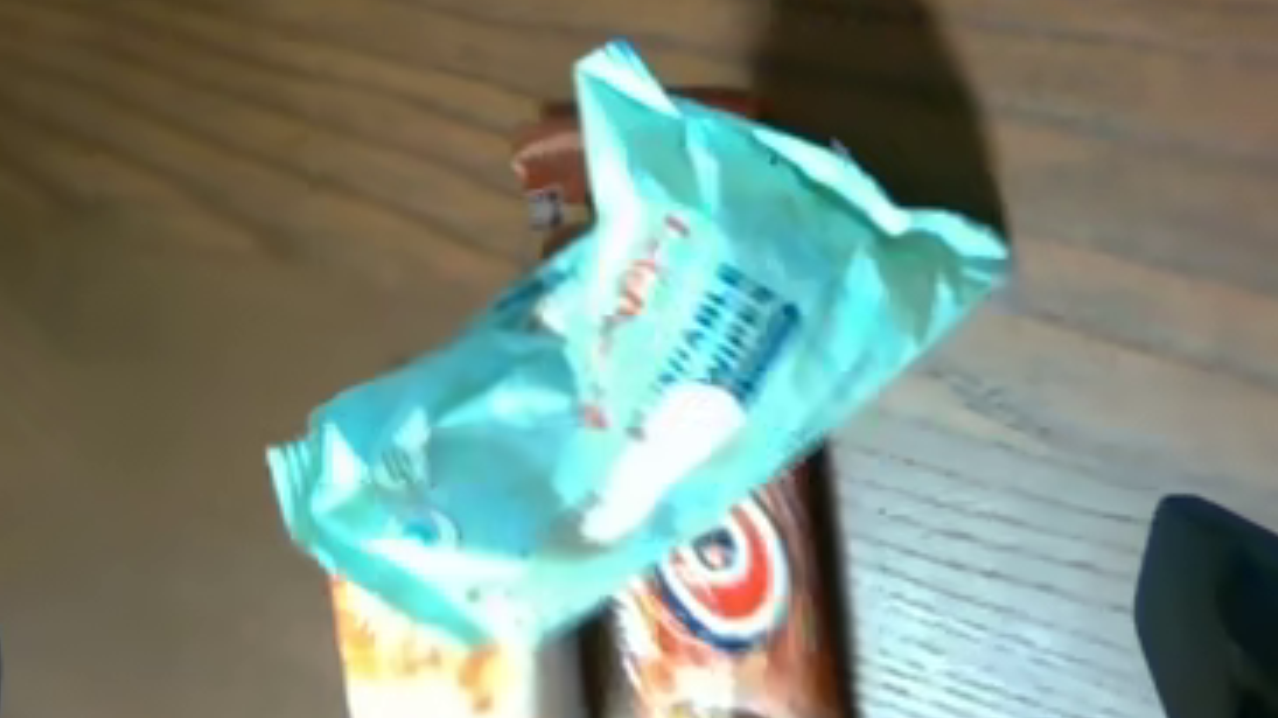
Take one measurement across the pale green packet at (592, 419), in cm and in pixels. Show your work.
Physical span ≈ 10.6 cm
Opposite edges: (433, 621), (811, 143)
Span in the image = √((811 − 433)² + (621 − 143)²) = 609 px
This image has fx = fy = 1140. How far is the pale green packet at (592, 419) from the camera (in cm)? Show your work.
Distance from the camera = focal length × physical span / span in the image = 1140 × 10.6 / 609 = 19.8 cm
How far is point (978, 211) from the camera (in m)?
0.199
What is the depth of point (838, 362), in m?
0.180
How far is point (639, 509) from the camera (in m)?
0.188
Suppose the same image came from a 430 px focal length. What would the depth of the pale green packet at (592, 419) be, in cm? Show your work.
Distance from the camera = focal length × physical span / span in the image = 430 × 10.6 / 609 = 7.5 cm
